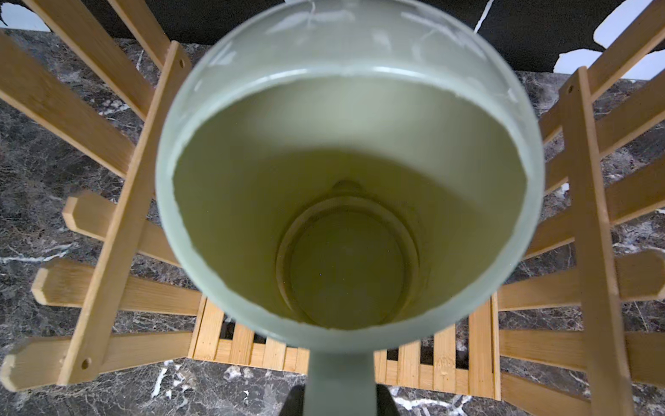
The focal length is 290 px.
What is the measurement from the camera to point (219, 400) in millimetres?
263

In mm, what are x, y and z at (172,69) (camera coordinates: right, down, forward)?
(-109, -87, 203)

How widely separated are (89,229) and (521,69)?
0.48 metres

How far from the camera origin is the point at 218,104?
0.07 meters

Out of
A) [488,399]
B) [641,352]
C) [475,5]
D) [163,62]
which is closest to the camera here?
[641,352]

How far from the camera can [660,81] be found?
5.67 inches

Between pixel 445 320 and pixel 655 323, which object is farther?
pixel 655 323

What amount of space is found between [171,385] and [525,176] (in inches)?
13.06

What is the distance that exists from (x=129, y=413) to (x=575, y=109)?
43.5 centimetres

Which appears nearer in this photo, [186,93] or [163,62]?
[186,93]

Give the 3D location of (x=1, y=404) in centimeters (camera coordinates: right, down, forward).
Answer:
(-32.6, 18.0, 27.2)

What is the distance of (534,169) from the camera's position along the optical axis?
0.07m

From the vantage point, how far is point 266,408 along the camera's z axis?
259mm

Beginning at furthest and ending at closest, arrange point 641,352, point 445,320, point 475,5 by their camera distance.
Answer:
point 475,5 → point 641,352 → point 445,320

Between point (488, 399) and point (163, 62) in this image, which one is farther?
point (488, 399)

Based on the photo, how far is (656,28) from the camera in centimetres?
15.1

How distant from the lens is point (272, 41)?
0.230 ft

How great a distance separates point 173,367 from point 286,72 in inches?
12.24

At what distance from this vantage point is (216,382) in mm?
268

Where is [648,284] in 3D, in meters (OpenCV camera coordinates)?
(0.148, 0.033, 0.131)

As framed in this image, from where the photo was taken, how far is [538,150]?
71 millimetres

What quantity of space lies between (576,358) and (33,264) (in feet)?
1.65

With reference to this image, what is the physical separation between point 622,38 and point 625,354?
0.16m
